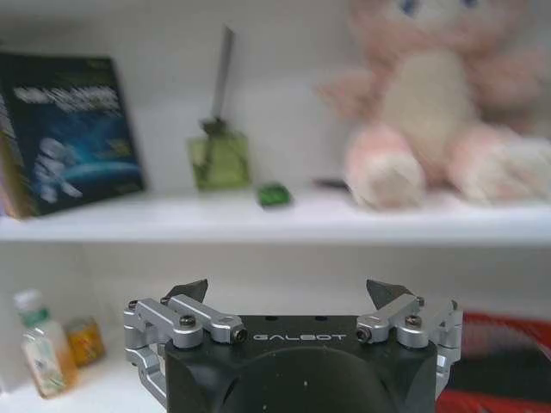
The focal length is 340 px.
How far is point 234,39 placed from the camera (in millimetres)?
55

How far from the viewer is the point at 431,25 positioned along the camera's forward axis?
0.124 feet

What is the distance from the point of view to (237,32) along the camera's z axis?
0.055 m

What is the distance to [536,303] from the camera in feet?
0.171

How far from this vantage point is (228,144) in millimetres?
59

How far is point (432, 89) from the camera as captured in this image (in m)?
0.038

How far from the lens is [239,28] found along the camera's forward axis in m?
0.055

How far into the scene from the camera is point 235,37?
0.055 meters

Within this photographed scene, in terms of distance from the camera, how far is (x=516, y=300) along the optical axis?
53 mm
